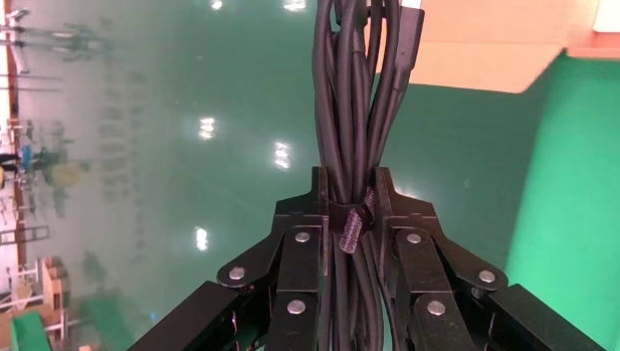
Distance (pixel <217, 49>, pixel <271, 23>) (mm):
182
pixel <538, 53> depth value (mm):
404
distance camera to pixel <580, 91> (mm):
394
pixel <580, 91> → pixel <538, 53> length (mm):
52
